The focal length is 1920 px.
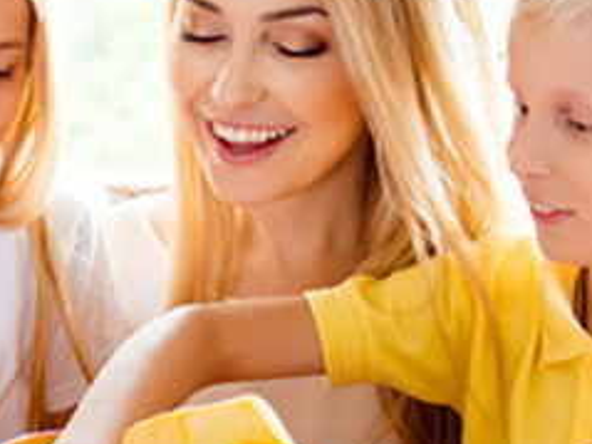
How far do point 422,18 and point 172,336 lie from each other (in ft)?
1.01

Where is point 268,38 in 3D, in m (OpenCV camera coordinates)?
(-0.02, -0.13, 1.43)

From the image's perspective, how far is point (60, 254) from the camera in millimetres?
1692

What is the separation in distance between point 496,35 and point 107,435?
1.69 feet

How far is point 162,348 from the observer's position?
130 cm

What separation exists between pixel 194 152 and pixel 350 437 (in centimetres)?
25

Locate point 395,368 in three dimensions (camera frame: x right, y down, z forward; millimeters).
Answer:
(65, 101, 1378)

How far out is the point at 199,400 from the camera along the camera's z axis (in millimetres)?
1545

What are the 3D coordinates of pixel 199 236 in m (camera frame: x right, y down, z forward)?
(-0.08, 0.01, 1.57)

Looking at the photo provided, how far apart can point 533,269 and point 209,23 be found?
29 cm

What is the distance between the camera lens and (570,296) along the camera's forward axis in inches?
53.5

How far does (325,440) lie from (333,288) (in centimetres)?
17

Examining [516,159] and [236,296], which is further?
[236,296]

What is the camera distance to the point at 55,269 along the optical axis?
1.68m

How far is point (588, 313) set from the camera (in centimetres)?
135

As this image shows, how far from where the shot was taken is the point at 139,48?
2.64m

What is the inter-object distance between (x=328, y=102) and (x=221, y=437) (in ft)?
1.54

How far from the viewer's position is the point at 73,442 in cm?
118

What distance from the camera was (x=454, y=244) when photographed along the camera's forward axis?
1.40 m
